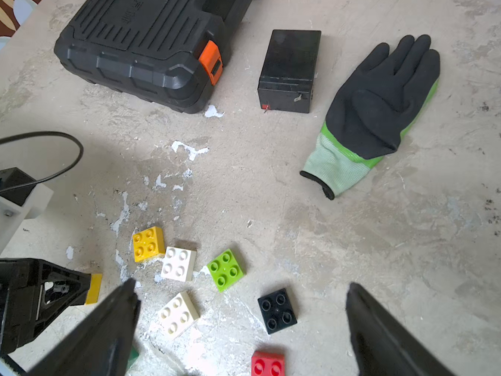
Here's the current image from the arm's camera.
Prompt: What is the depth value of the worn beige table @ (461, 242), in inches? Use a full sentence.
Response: The distance from the camera to the worn beige table @ (461, 242) is 10.4 in.

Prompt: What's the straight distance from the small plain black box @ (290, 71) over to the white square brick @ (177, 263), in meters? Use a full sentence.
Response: In the real scene, the small plain black box @ (290, 71) and the white square brick @ (177, 263) are separated by 0.262 m, point to point.

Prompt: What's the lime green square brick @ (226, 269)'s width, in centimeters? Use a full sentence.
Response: The real width of the lime green square brick @ (226, 269) is roughly 3.3 cm.

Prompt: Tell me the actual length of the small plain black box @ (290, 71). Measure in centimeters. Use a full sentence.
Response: A ruler laid along the small plain black box @ (290, 71) would read about 10.7 cm.

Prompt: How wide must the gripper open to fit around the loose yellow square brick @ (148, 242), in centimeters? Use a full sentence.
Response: In reality, the loose yellow square brick @ (148, 242) is 3.8 cm wide.

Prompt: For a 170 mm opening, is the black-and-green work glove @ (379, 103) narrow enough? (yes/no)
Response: Yes

